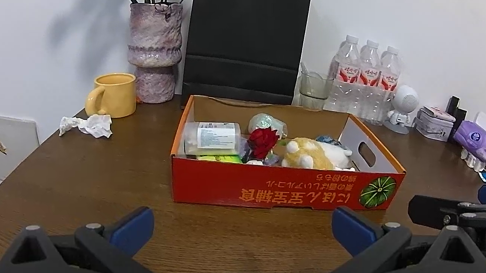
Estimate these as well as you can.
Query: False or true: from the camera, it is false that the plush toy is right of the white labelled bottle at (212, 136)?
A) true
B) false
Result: B)
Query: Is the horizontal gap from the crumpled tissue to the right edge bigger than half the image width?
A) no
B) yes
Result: B)
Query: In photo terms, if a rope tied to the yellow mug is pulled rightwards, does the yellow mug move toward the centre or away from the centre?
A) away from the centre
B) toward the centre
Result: B)
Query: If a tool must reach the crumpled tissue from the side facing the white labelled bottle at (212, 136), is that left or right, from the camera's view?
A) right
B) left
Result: A)
